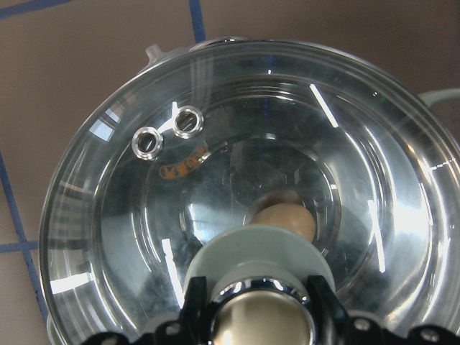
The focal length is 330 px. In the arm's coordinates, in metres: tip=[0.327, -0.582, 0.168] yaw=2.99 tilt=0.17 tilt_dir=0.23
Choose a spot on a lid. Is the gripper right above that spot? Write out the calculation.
Lid: pixel (377, 210)
Where the gripper would land: (256, 295)
Offset right in the picture ≈ 0.076 m
Offset up in the picture ≈ 0.021 m
Picture right, in the arm's axes = (cos(yaw), sin(yaw)) = (cos(2.99), sin(2.99)) = (-0.989, 0.151)
Picture up, in the arm's axes = (-sin(yaw), cos(yaw)) = (-0.151, -0.989)
Move = offset right * picture right + offset up * picture up = 0.076 * (-0.989, 0.151) + 0.021 * (-0.151, -0.989) = (-0.078, -0.009) m
New position = tip + move = (0.327, -0.582) + (-0.078, -0.009) = (0.249, -0.591) m
Distance to move = sqrt((-0.078)^2 + (-0.009)^2) = 0.079 m
Lined up (within 0.02 m)? 0.079 >= 0.02, so no
